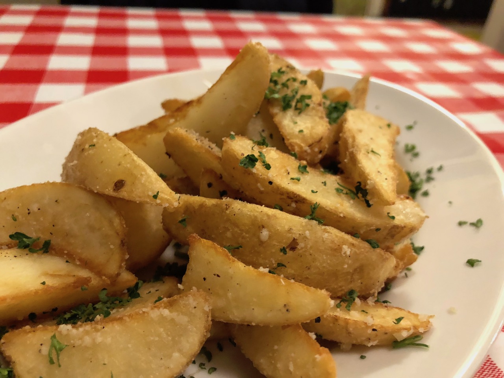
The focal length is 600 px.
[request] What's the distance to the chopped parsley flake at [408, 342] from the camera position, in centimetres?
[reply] Estimated at 20.1 cm.
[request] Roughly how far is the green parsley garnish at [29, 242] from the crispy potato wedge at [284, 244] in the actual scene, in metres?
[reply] ~0.087 m
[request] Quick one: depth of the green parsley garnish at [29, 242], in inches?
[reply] It's about 8.1 in away.
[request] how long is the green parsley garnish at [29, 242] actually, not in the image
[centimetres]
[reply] About 1.4 cm.
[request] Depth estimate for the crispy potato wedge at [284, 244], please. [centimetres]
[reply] Looks like 20.2 cm.
